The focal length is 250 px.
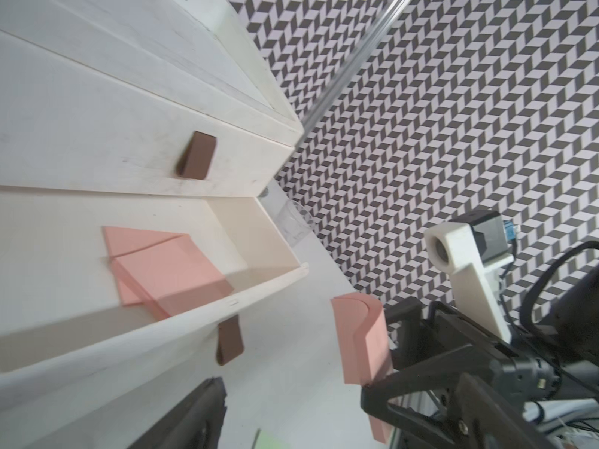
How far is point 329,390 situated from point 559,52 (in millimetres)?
846

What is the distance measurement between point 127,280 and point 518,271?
2.705ft

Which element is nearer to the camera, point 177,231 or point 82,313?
point 82,313

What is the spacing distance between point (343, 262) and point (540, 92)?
2.159 ft

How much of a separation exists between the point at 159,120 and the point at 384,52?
2.446 ft

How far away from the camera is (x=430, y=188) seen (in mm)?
688

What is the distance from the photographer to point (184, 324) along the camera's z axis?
0.573 ft

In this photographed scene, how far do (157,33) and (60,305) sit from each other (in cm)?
19.7

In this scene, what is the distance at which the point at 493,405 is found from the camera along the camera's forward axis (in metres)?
0.06

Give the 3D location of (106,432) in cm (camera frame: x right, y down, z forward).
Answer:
(-16.2, 16.6, 22.5)

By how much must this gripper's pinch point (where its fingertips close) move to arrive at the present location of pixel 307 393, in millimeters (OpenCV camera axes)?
(3, 188, 284)

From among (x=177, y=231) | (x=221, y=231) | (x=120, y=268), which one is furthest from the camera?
(x=221, y=231)

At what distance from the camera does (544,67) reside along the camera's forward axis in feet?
1.79

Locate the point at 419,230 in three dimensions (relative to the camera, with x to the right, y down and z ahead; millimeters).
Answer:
(361, 18, 711)

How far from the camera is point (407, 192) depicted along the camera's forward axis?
719mm

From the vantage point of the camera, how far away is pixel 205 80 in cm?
18.6

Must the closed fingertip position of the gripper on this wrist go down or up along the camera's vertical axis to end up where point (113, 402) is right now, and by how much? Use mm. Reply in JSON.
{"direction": "down", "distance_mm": 96}

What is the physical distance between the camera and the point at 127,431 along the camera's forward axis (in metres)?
0.23

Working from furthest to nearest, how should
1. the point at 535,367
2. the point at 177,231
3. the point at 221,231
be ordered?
the point at 221,231
the point at 177,231
the point at 535,367

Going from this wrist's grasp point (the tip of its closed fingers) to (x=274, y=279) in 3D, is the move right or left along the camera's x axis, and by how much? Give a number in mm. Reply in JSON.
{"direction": "left", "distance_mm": 36}

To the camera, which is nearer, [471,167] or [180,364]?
[180,364]

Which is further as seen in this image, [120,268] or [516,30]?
[516,30]

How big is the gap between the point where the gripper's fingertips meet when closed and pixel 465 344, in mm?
130

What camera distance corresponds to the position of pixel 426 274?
0.71m

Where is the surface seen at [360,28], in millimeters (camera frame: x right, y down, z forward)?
(167, -488, 680)

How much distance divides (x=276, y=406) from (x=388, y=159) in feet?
2.14

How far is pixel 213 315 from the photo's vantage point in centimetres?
19.5
